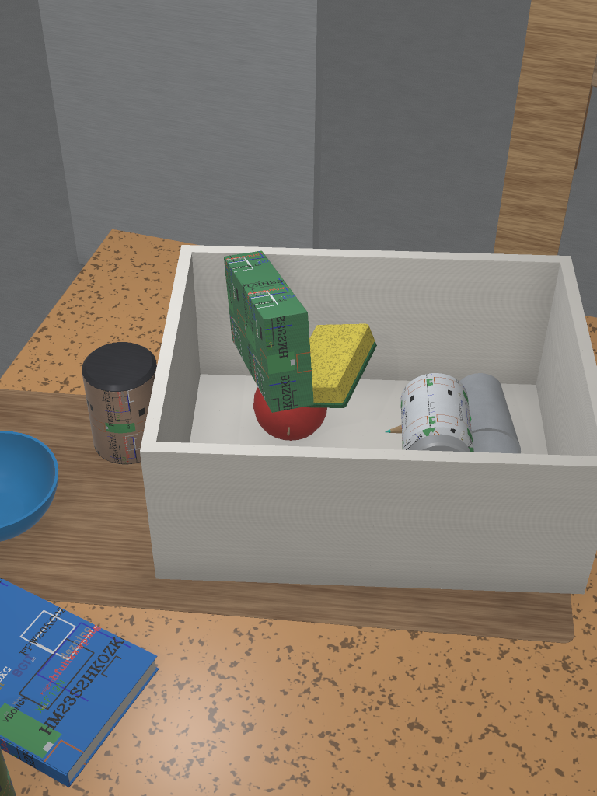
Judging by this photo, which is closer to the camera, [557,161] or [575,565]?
[575,565]

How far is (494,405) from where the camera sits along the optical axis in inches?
44.93

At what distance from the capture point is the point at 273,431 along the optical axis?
1161 mm

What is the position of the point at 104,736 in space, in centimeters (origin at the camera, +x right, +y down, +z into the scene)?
(-16.1, 28.1, 93.8)

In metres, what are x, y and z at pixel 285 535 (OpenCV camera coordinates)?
(-0.011, 0.123, 1.011)

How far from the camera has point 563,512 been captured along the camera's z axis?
976mm

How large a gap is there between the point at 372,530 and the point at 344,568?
0.06m

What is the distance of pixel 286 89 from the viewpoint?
7.021ft

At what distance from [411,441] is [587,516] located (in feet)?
0.54

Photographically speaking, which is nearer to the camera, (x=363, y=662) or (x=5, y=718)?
(x=5, y=718)

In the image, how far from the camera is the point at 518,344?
1222 millimetres

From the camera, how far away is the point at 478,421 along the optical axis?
1.12 m

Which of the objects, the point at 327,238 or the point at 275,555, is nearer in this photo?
the point at 275,555

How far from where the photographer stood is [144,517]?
1.12 m

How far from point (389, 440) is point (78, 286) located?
1.496 feet

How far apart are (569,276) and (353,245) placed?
5.096 ft

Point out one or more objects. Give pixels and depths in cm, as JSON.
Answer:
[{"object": "jar", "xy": [436, 414], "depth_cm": 101.4}, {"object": "sponge", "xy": [339, 361], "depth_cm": 110.7}]

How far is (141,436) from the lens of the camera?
1145 millimetres
